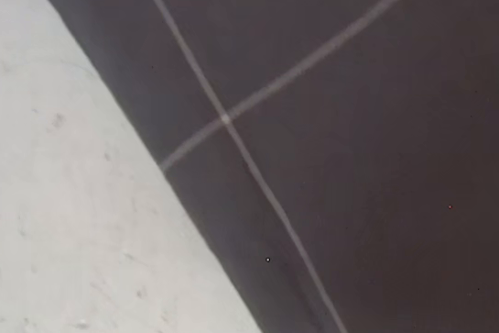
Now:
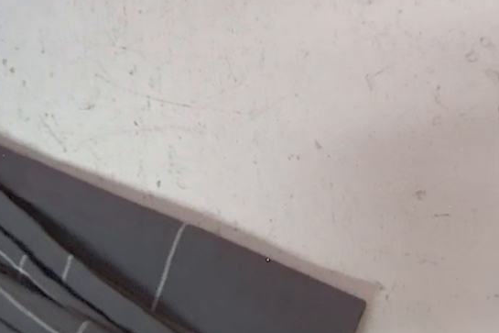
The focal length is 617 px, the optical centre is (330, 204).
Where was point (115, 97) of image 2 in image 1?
[118, 325]
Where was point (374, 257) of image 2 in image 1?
out of view
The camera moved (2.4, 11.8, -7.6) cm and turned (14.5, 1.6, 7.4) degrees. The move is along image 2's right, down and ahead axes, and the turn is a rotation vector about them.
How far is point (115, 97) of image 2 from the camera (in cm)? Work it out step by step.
In image 1: (118, 325)
Lens distortion: small, but non-square pixels can throw off triangulation
Estimated depth ~ 23.1 cm
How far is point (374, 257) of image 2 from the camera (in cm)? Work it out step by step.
In image 1: out of view, so can't triangulate
Estimated depth ~ 20.8 cm
